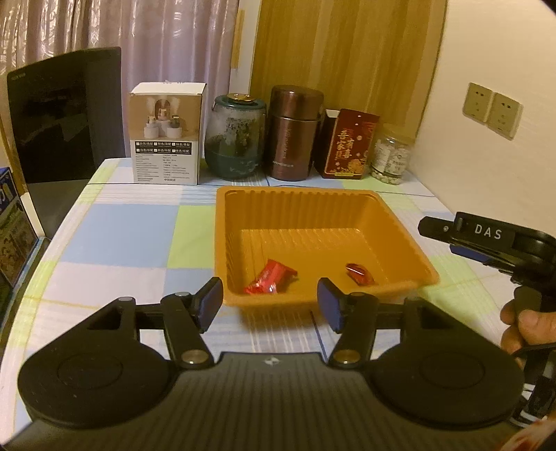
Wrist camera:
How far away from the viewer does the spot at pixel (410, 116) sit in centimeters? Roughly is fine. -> The distance between the camera and the spot at pixel (410, 116) comes out to 63 cm.
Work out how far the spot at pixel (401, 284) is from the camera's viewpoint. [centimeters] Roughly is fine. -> The distance from the camera to the spot at pixel (401, 284) is 26 cm.
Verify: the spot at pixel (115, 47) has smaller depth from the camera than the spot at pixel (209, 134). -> No
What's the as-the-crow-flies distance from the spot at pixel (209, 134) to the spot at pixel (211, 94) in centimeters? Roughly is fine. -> A string stretched from the spot at pixel (209, 134) to the spot at pixel (211, 94) would measure 92 cm.
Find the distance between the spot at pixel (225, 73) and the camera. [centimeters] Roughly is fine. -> Measured from the camera, the spot at pixel (225, 73) is 116 cm away.
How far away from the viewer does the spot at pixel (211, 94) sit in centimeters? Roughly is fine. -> The estimated depth of the spot at pixel (211, 94) from the camera is 123 cm.
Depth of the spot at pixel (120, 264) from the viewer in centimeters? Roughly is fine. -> The estimated depth of the spot at pixel (120, 264) from the camera is 31 cm.
